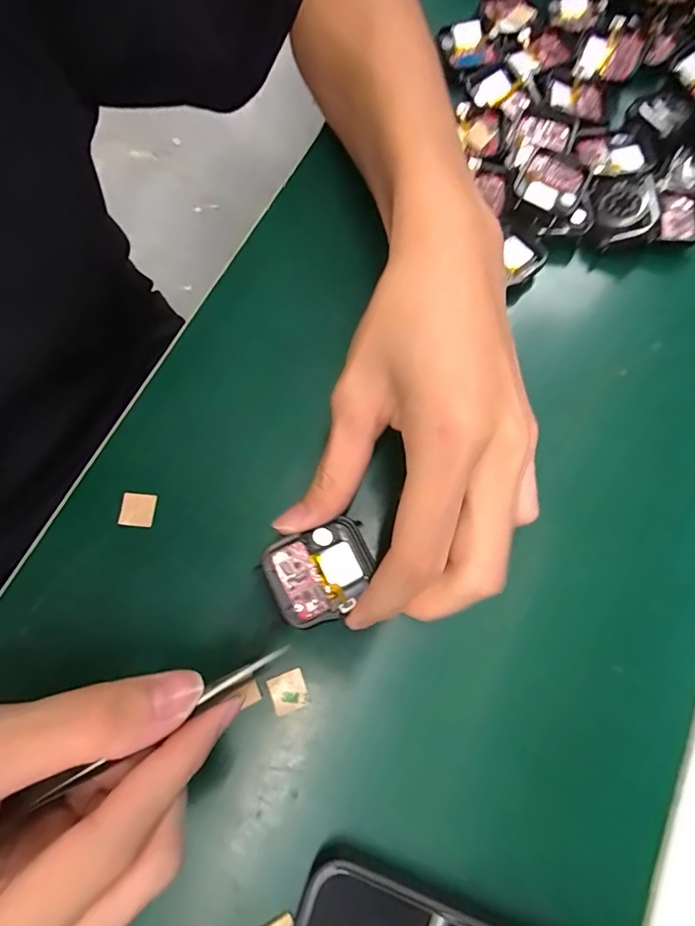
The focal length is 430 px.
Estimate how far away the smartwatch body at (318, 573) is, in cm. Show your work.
Opposite edges: (271, 592), (372, 555)
Actual size ≈ 4.5 cm
Size in pixels = √((372 - 271)² + (592 - 555)²) = 108 px
Depth = focal length × actual size / size in pixels = 430 × 4.5 / 108 = 17.9 cm
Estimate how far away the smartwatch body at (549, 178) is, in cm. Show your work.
Opposite edges: (518, 171), (582, 192)
Actual size ≈ 3.7 cm
Size in pixels = √((582 - 518)² + (192 - 171)²) = 67 px
Depth = focal length × actual size / size in pixels = 430 × 3.7 / 67 = 23.7 cm
